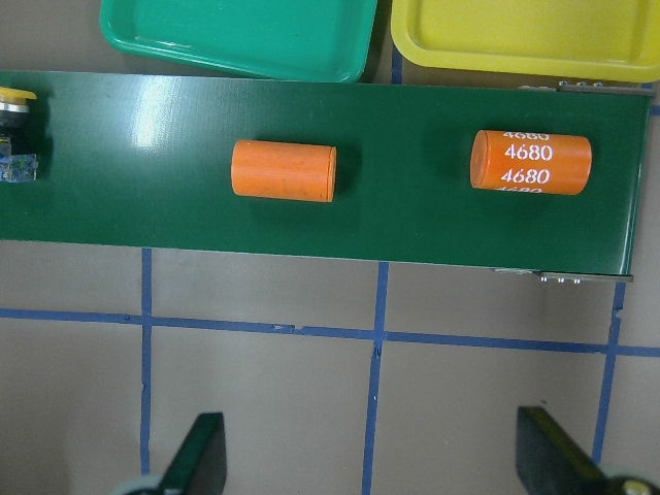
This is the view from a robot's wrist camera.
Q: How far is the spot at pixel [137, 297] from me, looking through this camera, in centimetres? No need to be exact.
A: Close to 51cm.
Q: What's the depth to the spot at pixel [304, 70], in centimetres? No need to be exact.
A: 46cm from the camera.
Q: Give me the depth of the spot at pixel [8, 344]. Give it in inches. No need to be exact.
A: Roughly 20in.
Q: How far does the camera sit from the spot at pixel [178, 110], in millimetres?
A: Depth: 410mm.
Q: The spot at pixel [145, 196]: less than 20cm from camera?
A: No.
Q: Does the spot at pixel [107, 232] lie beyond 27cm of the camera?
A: Yes.
